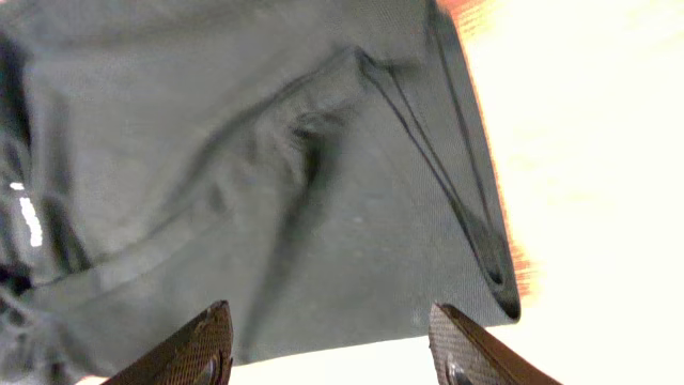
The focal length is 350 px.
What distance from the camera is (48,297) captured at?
34.9 cm

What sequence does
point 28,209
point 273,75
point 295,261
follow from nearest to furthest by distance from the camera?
point 273,75
point 295,261
point 28,209

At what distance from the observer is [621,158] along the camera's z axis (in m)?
0.133

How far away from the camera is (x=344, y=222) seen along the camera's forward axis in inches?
7.47

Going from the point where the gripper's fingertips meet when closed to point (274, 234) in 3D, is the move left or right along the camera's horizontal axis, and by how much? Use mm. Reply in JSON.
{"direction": "left", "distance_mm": 39}

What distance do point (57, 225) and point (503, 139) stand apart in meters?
0.366

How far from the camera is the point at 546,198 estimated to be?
0.147 meters

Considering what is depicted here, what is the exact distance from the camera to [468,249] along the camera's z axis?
16.6 centimetres

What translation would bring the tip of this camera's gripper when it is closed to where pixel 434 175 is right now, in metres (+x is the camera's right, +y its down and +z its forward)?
(0.045, -0.042, 0.069)

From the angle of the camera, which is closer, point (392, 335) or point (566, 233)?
point (566, 233)

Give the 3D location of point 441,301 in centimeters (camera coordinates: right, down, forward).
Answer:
(5.3, 5.6, 17.8)

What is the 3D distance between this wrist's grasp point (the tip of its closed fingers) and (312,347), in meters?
0.143

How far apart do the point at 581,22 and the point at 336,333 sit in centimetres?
19.4

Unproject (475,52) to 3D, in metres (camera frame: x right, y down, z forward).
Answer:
(0.057, -0.058, 0.144)

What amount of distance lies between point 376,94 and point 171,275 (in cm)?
20.5

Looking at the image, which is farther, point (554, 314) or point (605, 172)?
point (554, 314)

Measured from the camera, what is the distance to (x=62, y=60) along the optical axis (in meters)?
0.251

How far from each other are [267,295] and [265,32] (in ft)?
0.519

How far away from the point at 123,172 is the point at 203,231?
0.080m

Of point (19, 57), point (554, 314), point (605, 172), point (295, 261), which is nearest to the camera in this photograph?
point (605, 172)

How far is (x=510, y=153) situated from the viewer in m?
0.148

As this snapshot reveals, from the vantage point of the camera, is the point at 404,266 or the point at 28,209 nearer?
the point at 404,266

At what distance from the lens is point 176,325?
274 mm

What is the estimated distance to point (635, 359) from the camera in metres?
0.148

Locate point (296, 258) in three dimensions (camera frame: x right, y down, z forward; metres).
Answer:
(-0.025, 0.040, 0.209)

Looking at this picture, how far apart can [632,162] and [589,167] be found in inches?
0.54

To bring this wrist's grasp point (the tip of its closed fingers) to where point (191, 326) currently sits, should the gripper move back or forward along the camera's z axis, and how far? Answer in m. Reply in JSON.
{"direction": "back", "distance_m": 0.020}
